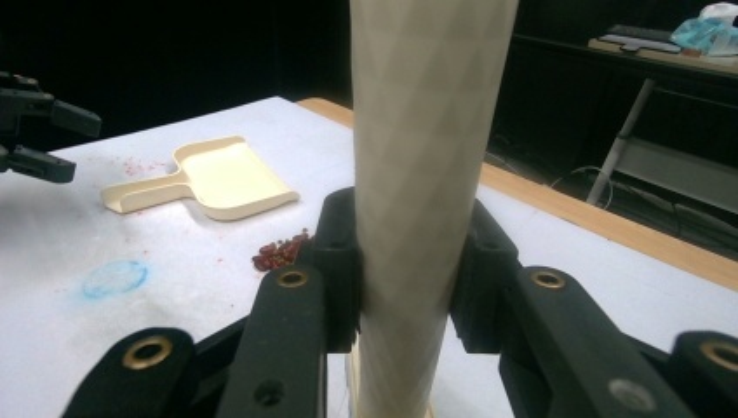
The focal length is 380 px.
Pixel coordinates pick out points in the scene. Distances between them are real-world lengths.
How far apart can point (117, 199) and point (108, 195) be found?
0.011 metres

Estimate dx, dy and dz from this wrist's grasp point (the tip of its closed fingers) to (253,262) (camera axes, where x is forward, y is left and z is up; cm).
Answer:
(23.7, 11.5, -4.0)

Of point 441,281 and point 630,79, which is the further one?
point 630,79

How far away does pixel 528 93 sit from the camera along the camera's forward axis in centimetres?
177.4

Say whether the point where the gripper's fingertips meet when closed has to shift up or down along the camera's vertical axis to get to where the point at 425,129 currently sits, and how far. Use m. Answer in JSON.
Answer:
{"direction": "up", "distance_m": 0.021}

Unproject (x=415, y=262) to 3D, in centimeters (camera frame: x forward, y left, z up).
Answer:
(7.8, -1.0, -1.1)

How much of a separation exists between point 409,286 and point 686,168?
169.7 cm

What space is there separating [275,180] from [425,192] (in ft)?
1.379

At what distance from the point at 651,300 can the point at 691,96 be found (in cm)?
129.4

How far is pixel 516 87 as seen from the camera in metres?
1.827

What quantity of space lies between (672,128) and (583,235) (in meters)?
1.270

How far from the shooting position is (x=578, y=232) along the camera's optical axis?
0.417 meters

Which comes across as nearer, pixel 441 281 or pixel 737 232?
pixel 441 281

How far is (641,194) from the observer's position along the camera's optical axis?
1611 mm

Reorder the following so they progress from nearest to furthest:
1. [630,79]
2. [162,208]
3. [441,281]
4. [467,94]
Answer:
[467,94], [441,281], [162,208], [630,79]

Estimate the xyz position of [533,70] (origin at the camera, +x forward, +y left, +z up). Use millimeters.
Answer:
(1719, -760, 639)

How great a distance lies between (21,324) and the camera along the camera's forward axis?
0.282m

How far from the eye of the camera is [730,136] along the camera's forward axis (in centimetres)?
122.6

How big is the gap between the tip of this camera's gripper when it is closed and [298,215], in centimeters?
31.4

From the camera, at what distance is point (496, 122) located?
199.7 cm

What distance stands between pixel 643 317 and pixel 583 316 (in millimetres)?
337

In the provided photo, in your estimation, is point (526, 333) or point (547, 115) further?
point (547, 115)

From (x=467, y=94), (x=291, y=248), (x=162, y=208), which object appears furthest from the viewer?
(x=162, y=208)

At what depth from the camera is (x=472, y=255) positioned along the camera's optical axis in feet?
0.256

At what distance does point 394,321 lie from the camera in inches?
3.42

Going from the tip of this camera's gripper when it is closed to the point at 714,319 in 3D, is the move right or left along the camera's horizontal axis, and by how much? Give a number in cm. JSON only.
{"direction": "right", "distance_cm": 29.1}

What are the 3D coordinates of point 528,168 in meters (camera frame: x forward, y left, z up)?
(1.859, -0.794, 0.208)
